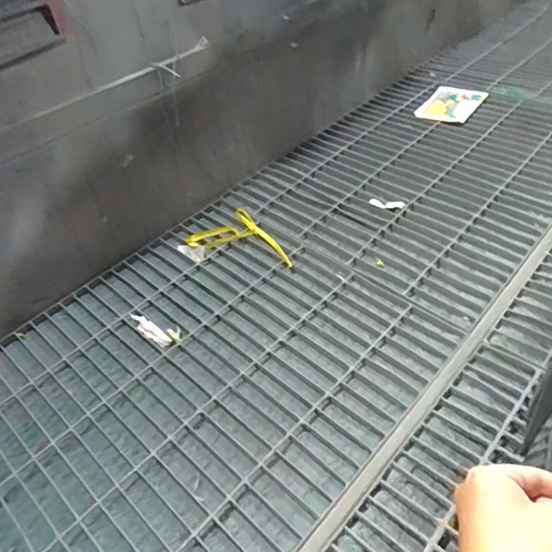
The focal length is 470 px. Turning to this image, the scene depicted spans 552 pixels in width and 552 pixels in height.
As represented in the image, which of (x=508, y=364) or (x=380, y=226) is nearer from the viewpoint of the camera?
(x=508, y=364)

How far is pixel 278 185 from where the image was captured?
1631 millimetres

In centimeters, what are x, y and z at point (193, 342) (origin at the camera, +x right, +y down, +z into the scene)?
(-21.0, 16.9, 120.4)

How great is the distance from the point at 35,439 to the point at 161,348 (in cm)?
33.4

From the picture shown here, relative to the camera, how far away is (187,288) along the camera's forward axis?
1311 mm

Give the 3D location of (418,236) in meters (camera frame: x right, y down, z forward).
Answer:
(0.427, -0.117, 1.414)

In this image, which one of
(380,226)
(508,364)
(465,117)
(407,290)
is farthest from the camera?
(465,117)

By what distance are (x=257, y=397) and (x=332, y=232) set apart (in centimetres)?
58.3

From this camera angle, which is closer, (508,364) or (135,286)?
(508,364)

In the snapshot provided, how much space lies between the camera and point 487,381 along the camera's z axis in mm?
1075

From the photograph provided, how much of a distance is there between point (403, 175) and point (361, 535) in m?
1.128

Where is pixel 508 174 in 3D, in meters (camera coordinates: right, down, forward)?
(0.751, -0.329, 1.532)

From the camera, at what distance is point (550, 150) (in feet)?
5.272

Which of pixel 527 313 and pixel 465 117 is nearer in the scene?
pixel 527 313

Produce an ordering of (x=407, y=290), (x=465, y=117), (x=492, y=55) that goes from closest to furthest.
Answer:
(x=407, y=290), (x=465, y=117), (x=492, y=55)

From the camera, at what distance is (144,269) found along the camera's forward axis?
1.438 m

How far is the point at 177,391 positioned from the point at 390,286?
2.073 ft

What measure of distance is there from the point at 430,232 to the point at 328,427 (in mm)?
697

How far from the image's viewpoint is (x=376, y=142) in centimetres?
177.3

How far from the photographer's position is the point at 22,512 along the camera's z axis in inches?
37.25

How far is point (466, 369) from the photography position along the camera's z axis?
42.96 inches

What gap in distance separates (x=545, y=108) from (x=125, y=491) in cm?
183.2

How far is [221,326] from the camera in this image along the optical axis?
123.7 centimetres
